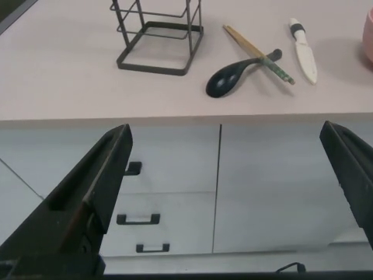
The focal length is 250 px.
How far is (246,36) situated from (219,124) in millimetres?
231

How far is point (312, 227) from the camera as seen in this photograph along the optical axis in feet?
2.416

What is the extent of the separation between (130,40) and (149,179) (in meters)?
0.259

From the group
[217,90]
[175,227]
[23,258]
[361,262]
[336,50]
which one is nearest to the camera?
[23,258]

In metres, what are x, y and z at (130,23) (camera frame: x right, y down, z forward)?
(-0.112, -0.236, 0.529)

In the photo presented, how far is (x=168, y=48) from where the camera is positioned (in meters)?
0.457

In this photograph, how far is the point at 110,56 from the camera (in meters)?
0.454

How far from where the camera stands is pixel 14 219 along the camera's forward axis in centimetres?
64.3

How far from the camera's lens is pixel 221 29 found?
506 mm

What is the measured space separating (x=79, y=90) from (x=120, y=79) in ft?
0.208

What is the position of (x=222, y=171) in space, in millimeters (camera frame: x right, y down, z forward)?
(69, 60, 477)

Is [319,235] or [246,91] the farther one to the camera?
[319,235]

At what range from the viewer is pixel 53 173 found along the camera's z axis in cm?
48.2

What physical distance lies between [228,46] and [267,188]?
0.297 metres

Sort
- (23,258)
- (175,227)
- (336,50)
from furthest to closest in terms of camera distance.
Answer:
(175,227) → (336,50) → (23,258)

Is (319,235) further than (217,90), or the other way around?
(319,235)

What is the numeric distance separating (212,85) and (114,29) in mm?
276

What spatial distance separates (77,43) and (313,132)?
1.458ft

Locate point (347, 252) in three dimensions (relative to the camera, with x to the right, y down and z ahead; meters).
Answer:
(0.630, 0.442, 0.936)

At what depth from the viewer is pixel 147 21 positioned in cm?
53.4

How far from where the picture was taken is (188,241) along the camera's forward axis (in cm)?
80.6

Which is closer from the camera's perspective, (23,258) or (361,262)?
(23,258)

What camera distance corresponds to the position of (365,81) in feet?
1.256
